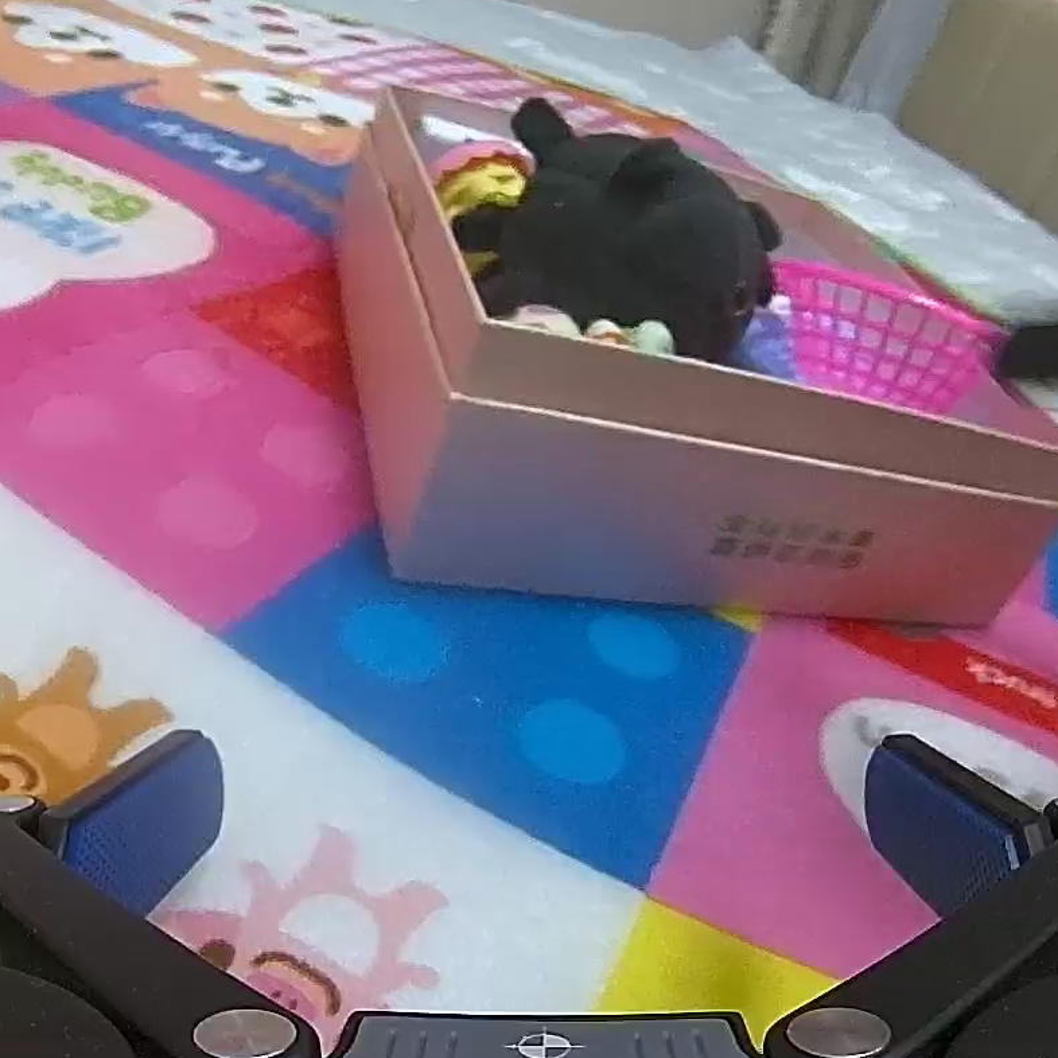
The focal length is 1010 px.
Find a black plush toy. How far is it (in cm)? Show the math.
Pixel: (622, 232)
Opposite edges: (514, 206), (773, 285)
Apparent span = √((773 - 514)² + (285 - 206)²) = 271 px
Actual span ≈ 7.7 cm
Distance from the camera = focal length · actual span / apparent span = 1010 · 7.7 / 271 = 28.7 cm
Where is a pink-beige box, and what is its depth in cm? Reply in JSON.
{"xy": [533, 463], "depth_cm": 21.7}
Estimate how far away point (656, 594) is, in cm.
25.2
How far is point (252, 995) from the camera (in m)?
0.065
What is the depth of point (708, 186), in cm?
27.0
